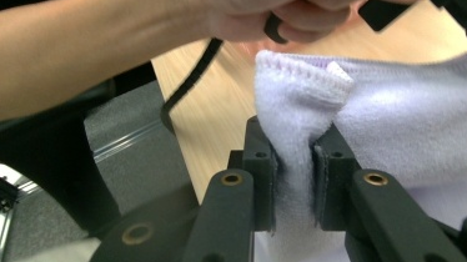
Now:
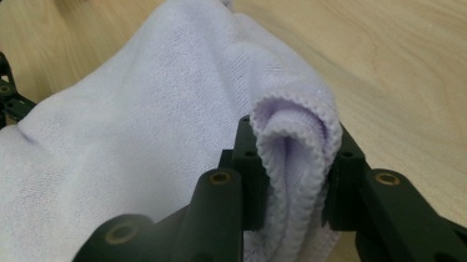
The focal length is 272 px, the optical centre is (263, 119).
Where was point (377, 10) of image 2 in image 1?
out of view
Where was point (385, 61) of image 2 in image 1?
out of view
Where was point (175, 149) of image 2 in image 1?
hidden
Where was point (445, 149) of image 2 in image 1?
out of view
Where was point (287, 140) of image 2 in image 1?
moved
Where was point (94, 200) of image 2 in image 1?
hidden
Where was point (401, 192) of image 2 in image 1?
on the gripper
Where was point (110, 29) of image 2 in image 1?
hidden
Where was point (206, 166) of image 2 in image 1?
hidden
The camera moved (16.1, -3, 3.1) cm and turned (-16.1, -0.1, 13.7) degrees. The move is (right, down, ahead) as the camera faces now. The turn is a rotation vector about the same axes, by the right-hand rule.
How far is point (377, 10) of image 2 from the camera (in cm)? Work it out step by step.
Match in image 1: out of view, so can't triangulate
Depth ≈ 16.1 cm
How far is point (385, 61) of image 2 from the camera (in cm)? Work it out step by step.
Match in image 1: out of view, so can't triangulate
Depth ≈ 14.6 cm
